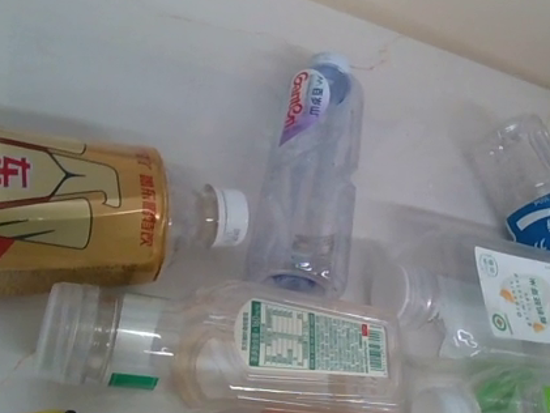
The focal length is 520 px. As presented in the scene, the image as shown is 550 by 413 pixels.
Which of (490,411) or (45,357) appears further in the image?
(490,411)

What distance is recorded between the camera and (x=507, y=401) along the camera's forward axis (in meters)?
0.270

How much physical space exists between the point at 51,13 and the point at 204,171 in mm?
131

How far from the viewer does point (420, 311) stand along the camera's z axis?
286mm

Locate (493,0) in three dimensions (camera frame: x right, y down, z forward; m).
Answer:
(0.204, -0.192, 0.473)

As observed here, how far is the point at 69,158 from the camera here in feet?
0.708

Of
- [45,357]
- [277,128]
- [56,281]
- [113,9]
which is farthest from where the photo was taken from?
[113,9]

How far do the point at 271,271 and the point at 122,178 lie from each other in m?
0.086

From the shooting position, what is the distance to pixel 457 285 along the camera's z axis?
29.4 centimetres

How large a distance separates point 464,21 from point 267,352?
413 mm

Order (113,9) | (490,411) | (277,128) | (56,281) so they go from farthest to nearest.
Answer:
(113,9) → (277,128) → (490,411) → (56,281)

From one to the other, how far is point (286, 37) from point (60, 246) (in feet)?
0.891

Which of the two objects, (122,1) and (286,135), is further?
(122,1)

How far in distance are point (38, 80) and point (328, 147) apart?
0.543 feet

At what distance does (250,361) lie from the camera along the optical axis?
211 mm

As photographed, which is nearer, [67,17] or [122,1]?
[67,17]

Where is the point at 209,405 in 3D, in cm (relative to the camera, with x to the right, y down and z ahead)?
(-2.7, 8.5, 21.6)

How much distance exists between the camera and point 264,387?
21.2cm

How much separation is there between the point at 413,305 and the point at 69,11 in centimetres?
27.4

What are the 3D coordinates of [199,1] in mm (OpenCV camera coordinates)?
(-54, -148, 390)

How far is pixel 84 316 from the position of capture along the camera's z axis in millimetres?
205

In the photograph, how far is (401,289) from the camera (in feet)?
0.943

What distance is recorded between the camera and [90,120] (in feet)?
1.000
